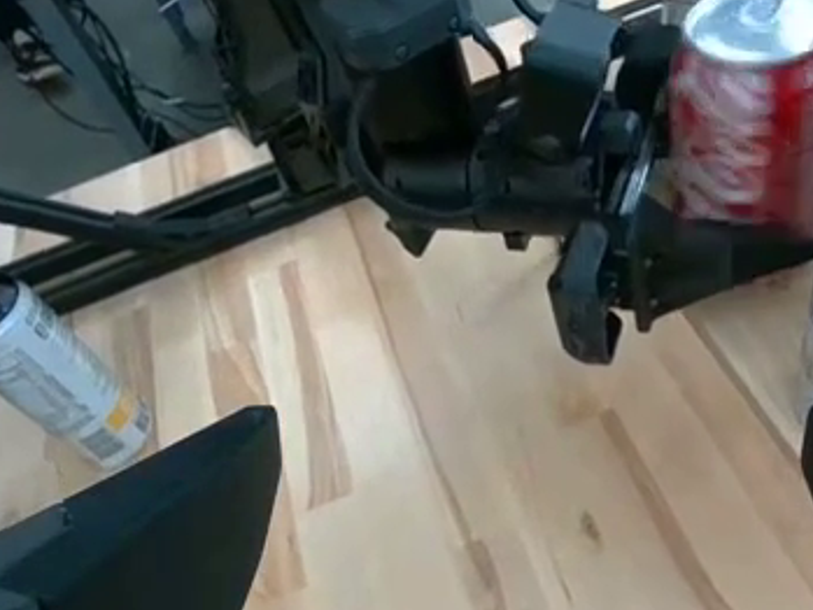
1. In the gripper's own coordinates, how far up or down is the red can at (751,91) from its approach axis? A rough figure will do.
The gripper should go 4 centimeters up.
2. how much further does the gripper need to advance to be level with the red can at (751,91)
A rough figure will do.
Something like 18 centimeters.
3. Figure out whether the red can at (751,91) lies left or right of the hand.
Easy: right.
